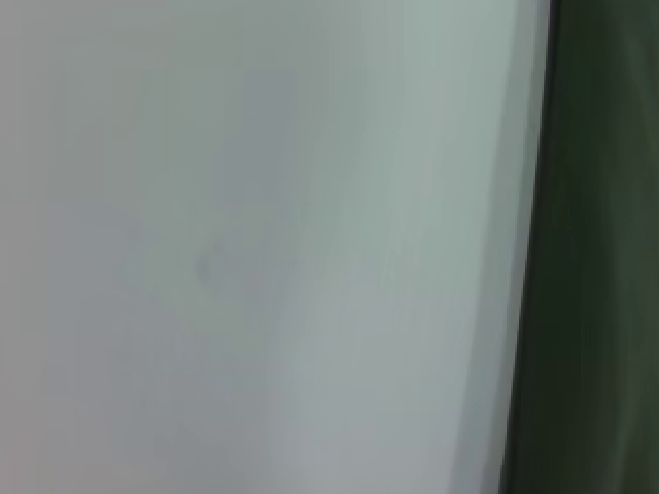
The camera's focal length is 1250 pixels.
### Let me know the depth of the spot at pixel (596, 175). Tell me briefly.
The estimated depth of the spot at pixel (596, 175) from the camera is 21.4 cm.

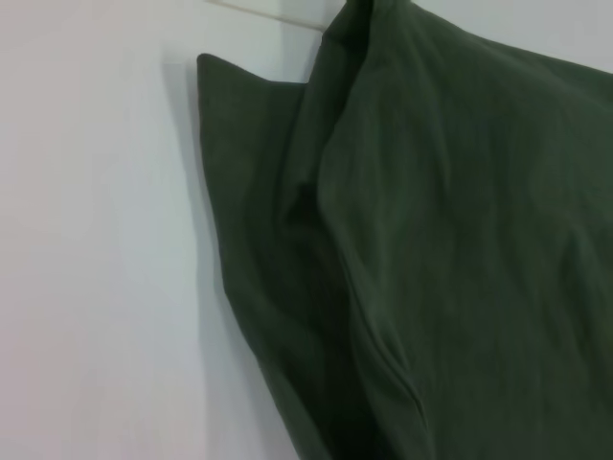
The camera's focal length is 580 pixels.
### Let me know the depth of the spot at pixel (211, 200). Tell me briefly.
The estimated depth of the spot at pixel (211, 200) from the camera is 22.9 cm.

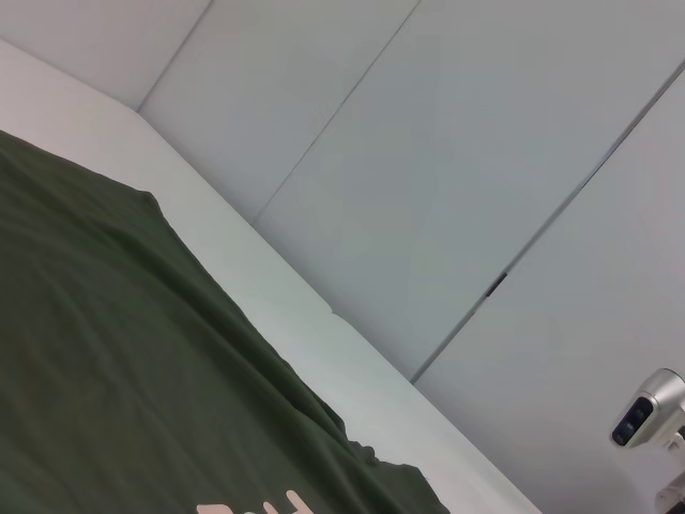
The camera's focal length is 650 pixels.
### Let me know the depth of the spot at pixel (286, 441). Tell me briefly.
The estimated depth of the spot at pixel (286, 441) from the camera is 47.6 cm.

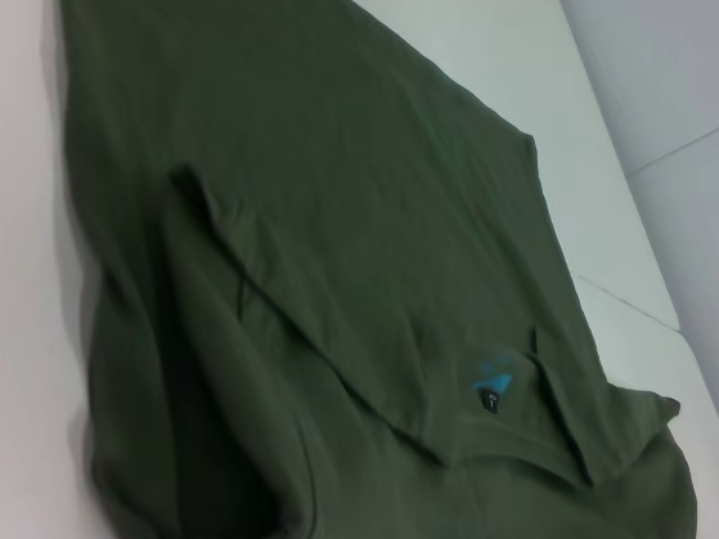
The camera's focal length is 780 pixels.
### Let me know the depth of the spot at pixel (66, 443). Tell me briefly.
The estimated depth of the spot at pixel (66, 443) from the camera is 26.3 cm.

